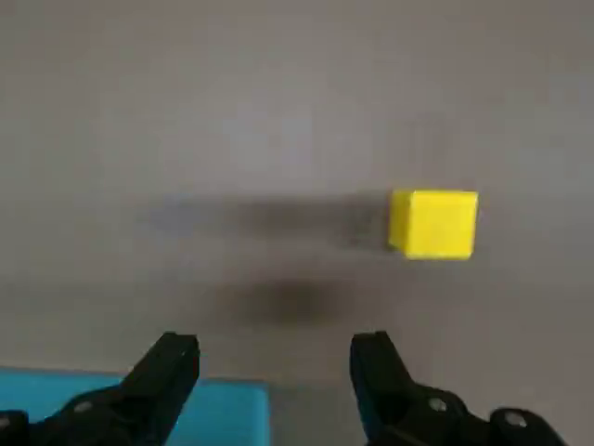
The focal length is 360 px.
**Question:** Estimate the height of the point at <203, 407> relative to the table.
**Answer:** approx. 48 mm

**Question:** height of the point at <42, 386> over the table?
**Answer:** approx. 31 mm

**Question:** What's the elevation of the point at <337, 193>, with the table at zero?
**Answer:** approx. 0 mm

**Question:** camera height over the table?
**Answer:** approx. 306 mm

